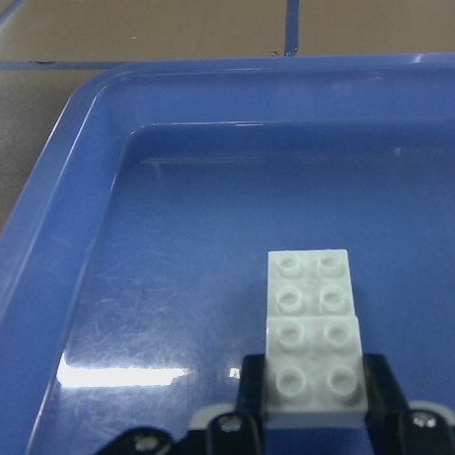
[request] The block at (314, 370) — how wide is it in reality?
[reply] Maybe 3.1 centimeters.
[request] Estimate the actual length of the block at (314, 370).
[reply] Somewhere around 6.6 centimeters.
